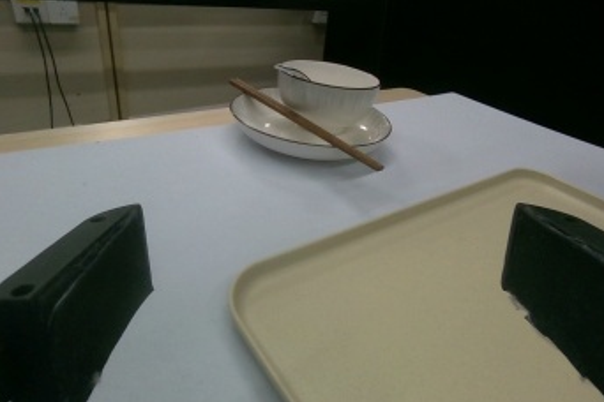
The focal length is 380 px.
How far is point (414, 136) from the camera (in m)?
0.495
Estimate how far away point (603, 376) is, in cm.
6.6
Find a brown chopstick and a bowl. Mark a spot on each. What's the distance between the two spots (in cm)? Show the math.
Brown chopstick: pixel (308, 124), depth ≈ 38.4 cm
Bowl: pixel (327, 90), depth ≈ 38.3 cm
Difference across the image ≈ 3.9 cm
Depth difference = 38.4 − 38.3 = 0.1 cm
Distance = √(difference across the image² + depth difference²) = √(3.9² + 0.1²) = 3.9 cm
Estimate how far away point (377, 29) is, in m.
1.418
